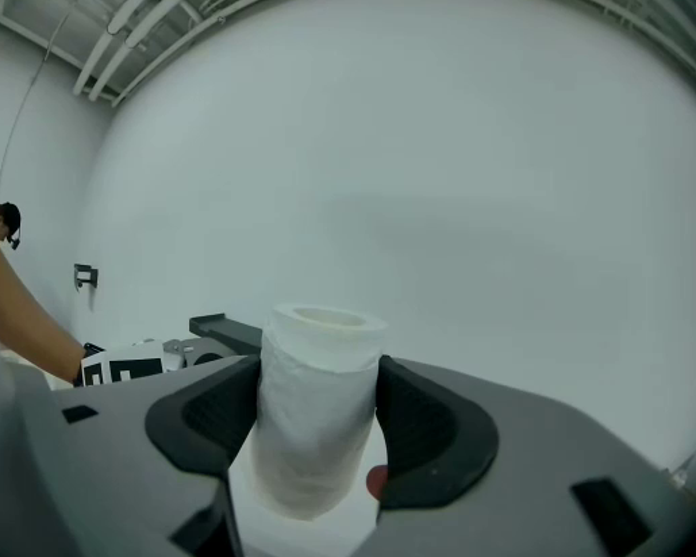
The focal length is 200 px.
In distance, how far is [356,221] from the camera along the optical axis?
306 millimetres

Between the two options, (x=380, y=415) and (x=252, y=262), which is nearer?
(x=380, y=415)

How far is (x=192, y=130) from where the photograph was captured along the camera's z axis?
0.417 metres

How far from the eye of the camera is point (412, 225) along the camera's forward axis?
0.289 metres

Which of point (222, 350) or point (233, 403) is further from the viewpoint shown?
point (222, 350)

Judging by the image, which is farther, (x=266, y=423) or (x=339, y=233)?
(x=339, y=233)

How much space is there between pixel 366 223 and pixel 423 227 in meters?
0.084

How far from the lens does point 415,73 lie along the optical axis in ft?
0.923

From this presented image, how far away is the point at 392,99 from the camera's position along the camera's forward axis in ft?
0.958

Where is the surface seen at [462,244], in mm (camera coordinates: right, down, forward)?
(164, -46, 274)

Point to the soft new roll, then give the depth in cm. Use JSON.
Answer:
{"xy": [318, 376], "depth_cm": 7.4}

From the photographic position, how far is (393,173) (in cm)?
29.4

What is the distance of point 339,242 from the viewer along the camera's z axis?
12.24 inches

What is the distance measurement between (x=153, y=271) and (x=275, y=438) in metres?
0.618

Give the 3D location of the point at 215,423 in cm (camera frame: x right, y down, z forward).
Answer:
(-4.3, 5.2, 5.4)

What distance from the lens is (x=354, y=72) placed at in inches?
12.11

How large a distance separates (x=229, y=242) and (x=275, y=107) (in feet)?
1.074

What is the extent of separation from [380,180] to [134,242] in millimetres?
780
